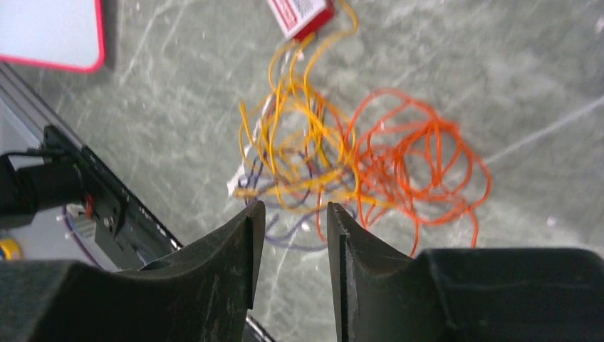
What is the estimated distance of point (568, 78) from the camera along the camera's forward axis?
16.5 cm

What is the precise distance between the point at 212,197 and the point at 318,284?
0.458 ft

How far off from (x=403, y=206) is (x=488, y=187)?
0.183ft

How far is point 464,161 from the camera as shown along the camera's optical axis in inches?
7.80

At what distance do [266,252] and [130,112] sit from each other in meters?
0.23

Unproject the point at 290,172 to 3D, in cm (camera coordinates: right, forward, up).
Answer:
(-1.5, 26.8, -0.2)

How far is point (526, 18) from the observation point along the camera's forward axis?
0.17 m

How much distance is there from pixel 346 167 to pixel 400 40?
96 millimetres

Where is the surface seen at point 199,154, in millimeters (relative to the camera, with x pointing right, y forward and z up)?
(-112, 319, 16)

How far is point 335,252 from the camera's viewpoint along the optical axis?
0.10 meters

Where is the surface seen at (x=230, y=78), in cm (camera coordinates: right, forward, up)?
(-7.0, 28.0, 8.2)

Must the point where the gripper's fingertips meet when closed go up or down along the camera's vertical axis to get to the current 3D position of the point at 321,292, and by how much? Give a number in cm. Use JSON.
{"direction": "down", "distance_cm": 9.2}

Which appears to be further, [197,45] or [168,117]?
[168,117]

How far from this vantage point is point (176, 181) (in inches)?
13.65

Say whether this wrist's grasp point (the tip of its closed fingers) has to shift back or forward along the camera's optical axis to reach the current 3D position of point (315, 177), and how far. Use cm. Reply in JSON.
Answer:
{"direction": "forward", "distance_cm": 10.7}

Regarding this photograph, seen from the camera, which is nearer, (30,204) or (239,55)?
(239,55)

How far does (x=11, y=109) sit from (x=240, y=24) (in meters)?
0.51

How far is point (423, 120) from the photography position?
8.09 inches

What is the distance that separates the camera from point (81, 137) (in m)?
0.43

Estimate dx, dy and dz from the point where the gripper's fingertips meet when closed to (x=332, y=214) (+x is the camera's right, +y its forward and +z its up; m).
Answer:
(0.015, -0.029, 0.001)

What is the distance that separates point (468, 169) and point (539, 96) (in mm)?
56

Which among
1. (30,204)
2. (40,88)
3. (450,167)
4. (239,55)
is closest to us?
(450,167)

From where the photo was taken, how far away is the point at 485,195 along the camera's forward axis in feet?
0.64

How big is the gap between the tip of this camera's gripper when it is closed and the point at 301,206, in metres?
0.12

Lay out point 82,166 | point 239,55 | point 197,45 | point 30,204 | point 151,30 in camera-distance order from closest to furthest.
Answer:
1. point 239,55
2. point 197,45
3. point 151,30
4. point 30,204
5. point 82,166

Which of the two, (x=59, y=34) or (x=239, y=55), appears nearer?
(x=239, y=55)

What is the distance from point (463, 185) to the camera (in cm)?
20.1
